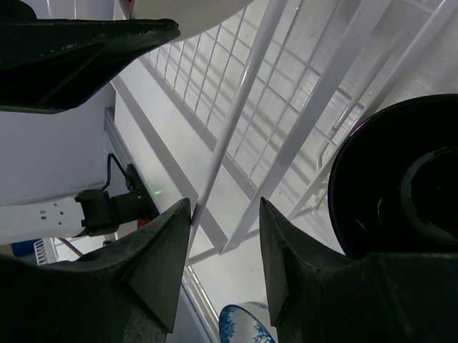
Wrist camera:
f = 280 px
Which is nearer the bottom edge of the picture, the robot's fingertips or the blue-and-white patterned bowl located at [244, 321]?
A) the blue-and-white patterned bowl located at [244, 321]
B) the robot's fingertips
A)

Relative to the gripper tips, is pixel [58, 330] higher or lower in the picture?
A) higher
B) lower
B)

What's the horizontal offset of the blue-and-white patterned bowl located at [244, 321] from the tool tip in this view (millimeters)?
17mm to the right

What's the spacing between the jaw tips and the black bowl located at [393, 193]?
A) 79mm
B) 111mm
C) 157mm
B)

